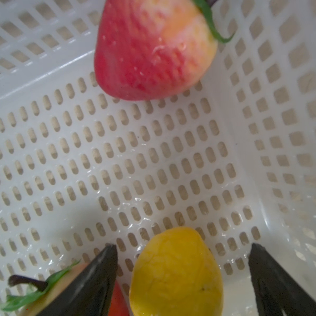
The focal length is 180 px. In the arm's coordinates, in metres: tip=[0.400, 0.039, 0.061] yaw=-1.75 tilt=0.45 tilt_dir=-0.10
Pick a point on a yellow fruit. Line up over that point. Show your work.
Yellow fruit: at (177, 273)
Where the gripper would land: (181, 257)
Offset right in the picture ≈ -0.001 m
Offset up in the picture ≈ 0.001 m
Picture right, in the arm's axes = (cos(yaw), sin(yaw)) = (cos(-1.75), sin(-1.75)) = (-0.178, -0.984)
Picture up, in the arm's axes = (-sin(yaw), cos(yaw)) = (0.984, -0.178)
Move = offset right × picture right + offset up × picture up = -0.001 × (-0.178, -0.984) + 0.001 × (0.984, -0.178) = (0.001, 0.001) m
Target = tip + move = (0.400, 0.039) + (0.001, 0.001) = (0.401, 0.040) m
Length of the move = √(0.001² + 0.001²) = 0.001 m
Lined up already (within 0.02 m)? 0.001 < 0.02, so yes
